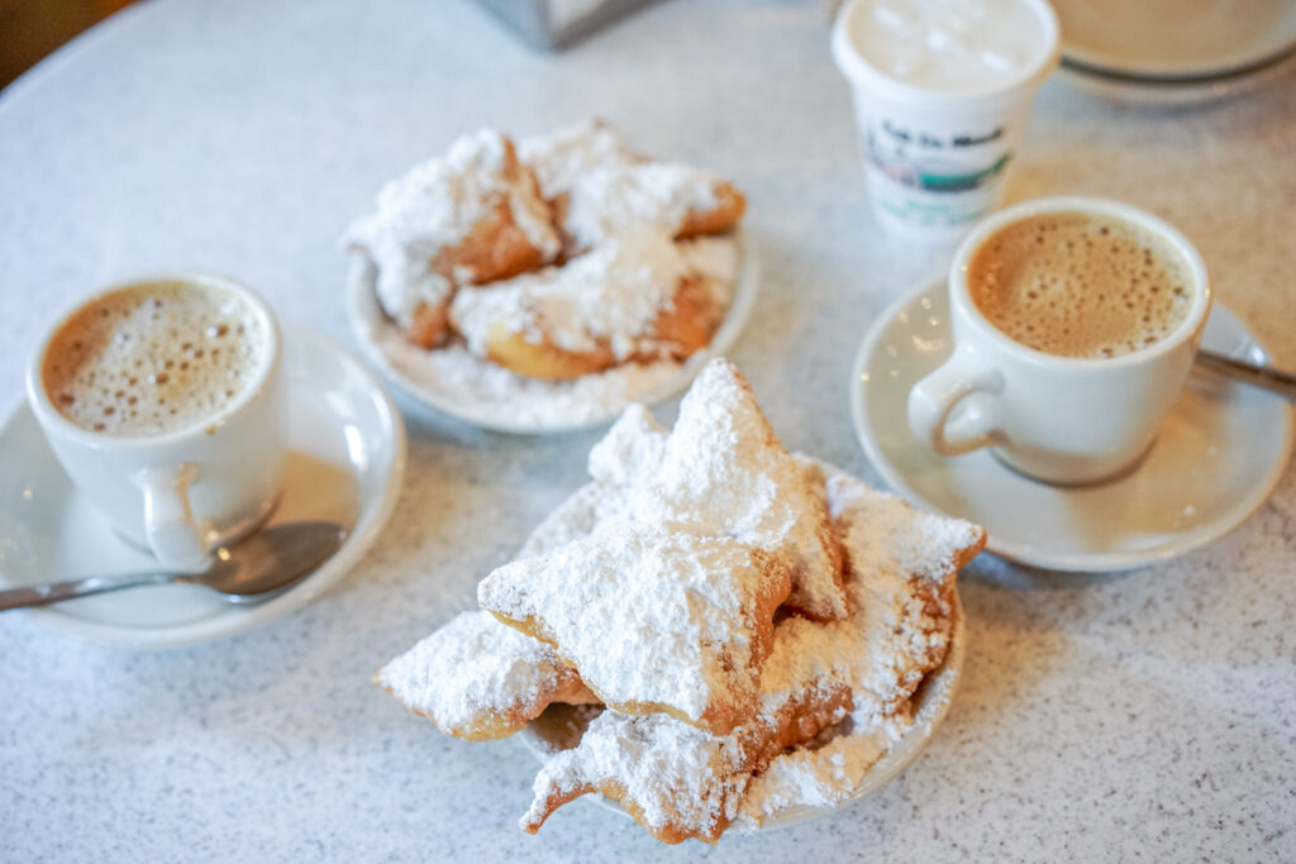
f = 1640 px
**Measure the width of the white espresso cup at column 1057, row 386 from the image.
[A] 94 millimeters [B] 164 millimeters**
[A]

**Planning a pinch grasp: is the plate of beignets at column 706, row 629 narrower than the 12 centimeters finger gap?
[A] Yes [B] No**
[B]

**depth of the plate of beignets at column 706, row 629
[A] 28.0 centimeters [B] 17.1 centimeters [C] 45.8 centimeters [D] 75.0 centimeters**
[C]

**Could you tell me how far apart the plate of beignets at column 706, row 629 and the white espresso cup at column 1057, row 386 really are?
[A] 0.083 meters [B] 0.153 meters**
[B]

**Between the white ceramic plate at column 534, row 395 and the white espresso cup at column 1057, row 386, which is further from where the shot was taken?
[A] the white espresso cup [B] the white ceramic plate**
[B]

